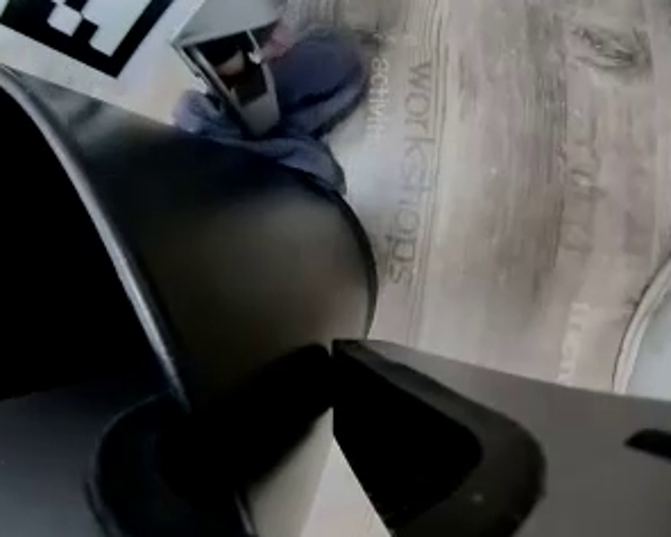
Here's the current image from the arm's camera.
**Determine the distance from the point at (563, 275) to the point at (502, 105).
[A] 27.0 cm
[B] 15.2 cm
[C] 84.4 cm
[D] 47.7 cm**
B

**Find the distance between the point at (248, 125) and the camera.
[A] 10.6 cm
[B] 3.1 cm
[C] 5.7 cm
[D] 19.7 cm**
D

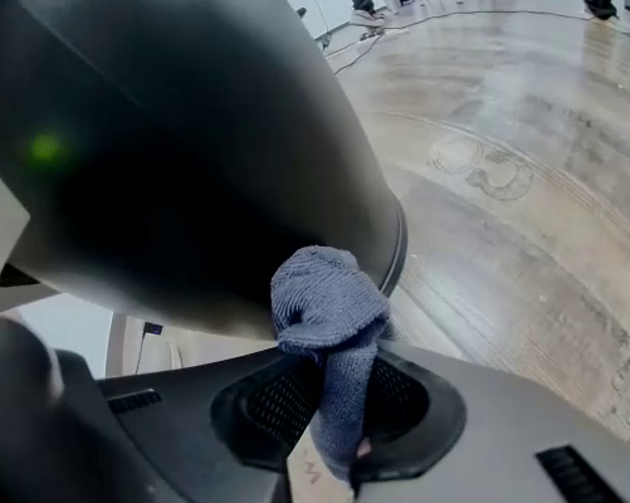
**Determine the distance from the point at (458, 123) to the point at (406, 191).
[A] 12.9 cm
[B] 19.3 cm**
A

**Find the distance between the point at (418, 185) and the camera.
[A] 17.6 cm
[B] 32.3 cm
[C] 59.4 cm
[D] 109.2 cm**
A

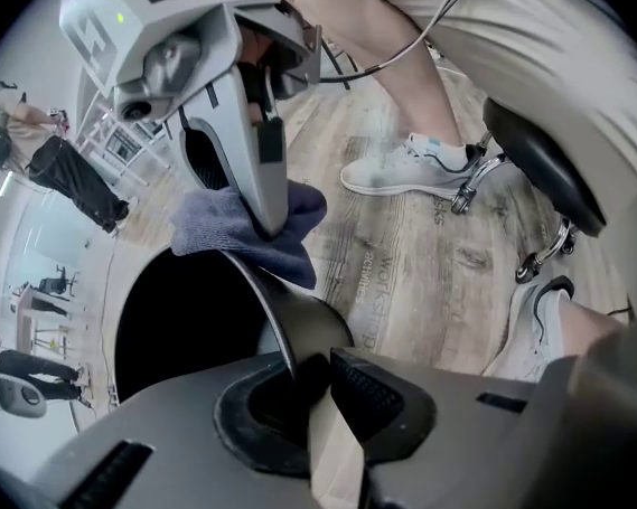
**Determine the distance from the point at (433, 132) to the point at (222, 156).
[A] 49.6 cm
[B] 72.5 cm
[C] 23.2 cm
[D] 33.9 cm**
D

**Find the distance between the point at (262, 134) and the camera.
[A] 4.7 cm
[B] 7.3 cm**
B

